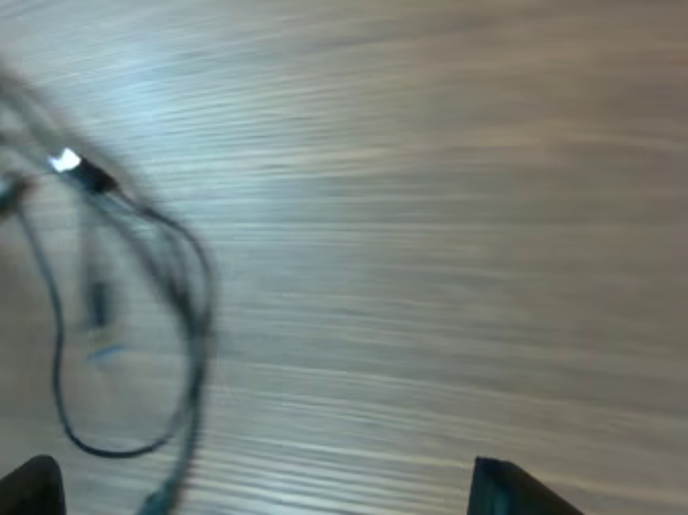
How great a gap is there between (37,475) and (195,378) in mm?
237

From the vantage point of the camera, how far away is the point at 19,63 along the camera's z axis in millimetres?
335

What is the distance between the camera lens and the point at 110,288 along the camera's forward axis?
0.329 meters

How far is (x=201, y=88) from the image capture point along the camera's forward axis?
0.294 metres

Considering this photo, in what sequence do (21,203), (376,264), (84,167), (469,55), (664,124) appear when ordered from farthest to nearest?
(21,203) → (84,167) → (376,264) → (469,55) → (664,124)

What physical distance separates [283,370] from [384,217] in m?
0.084

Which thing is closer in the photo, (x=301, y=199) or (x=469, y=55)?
(x=469, y=55)

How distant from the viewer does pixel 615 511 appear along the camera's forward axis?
0.819 feet

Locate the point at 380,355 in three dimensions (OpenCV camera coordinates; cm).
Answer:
(1.4, 4.1, 27.7)

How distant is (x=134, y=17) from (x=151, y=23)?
1.0 centimetres

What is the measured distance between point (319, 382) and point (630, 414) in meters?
0.120

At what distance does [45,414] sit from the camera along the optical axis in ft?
1.175

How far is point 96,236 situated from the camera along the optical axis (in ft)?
1.078

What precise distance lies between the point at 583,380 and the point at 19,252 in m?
0.291

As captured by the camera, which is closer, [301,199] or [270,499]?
[301,199]

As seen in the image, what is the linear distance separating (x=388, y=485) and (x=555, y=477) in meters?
0.067

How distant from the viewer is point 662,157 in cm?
23.0

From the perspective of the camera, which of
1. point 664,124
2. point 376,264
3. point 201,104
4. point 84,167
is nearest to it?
point 664,124

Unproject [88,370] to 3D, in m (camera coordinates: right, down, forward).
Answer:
(-0.137, 0.060, 0.341)

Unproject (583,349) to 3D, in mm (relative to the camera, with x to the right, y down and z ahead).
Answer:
(85, 33, 247)

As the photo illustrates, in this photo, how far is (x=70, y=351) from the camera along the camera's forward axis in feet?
1.132

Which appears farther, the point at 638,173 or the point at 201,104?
the point at 201,104

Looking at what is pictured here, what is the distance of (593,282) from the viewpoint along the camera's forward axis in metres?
0.243
